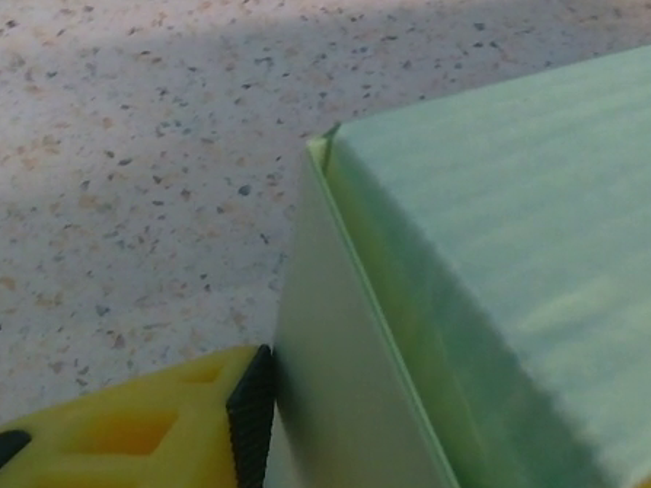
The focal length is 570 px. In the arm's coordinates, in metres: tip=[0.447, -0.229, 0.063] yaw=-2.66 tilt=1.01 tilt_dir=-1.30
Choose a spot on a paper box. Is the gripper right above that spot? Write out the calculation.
Paper box: pixel (554, 267)
Spot straight below the gripper: (365, 376)
Offset right in the picture ≈ 0.007 m
Offset up in the picture ≈ 0.004 m
Picture right, in the arm's axes = (cos(yaw), sin(yaw)) = (cos(-2.66), sin(-2.66)) = (-0.886, -0.463)
Picture up, in the arm's axes = (-sin(yaw), cos(yaw)) = (0.463, -0.886)
Move = offset right × picture right + offset up × picture up = 0.007 × (-0.886, -0.463) + 0.004 × (0.463, -0.886) = (-0.004, -0.007) m
New position = tip + move = (0.447, -0.229) + (-0.004, -0.007) = (0.443, -0.236) m
Length of the move = √((-0.004)² + (-0.007)²) = 0.008 m
Lined up (within 0.02 m)? 0.008 < 0.02, so yes
